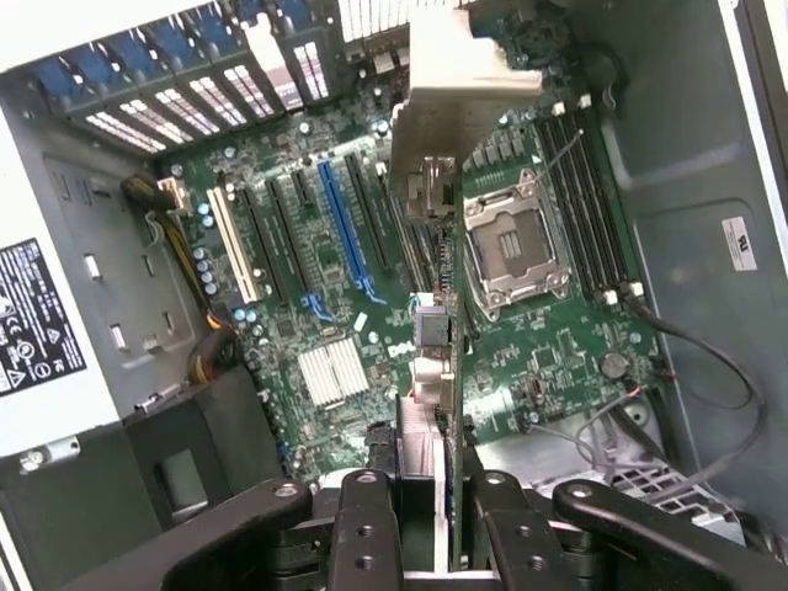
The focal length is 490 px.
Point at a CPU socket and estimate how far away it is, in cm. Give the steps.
Location: (518, 261)
Edges: (492, 192), (527, 297)
Size in pixels = √((527 − 492)² + (297 − 192)²) = 111 px
Actual size ≈ 8.4 cm
Depth = focal length × actual size ÷ size in pixels = 490 × 8.4 ÷ 111 = 37.1 cm
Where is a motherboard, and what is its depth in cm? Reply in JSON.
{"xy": [315, 264], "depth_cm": 36.7}
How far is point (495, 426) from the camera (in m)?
0.380
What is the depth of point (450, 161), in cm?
12.1
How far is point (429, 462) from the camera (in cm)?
12.6
